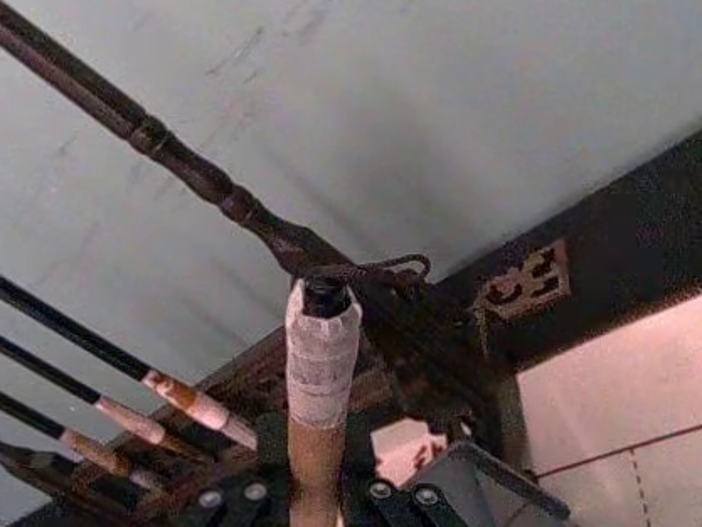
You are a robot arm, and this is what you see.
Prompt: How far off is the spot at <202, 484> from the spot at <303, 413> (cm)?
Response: 25.1cm.

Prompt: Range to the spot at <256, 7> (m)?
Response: 0.301m.

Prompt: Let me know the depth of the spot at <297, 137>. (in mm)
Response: 354mm.

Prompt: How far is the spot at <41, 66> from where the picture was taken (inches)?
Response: 7.9in.

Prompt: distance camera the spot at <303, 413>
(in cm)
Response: 14.5cm.

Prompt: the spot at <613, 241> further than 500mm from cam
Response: No.

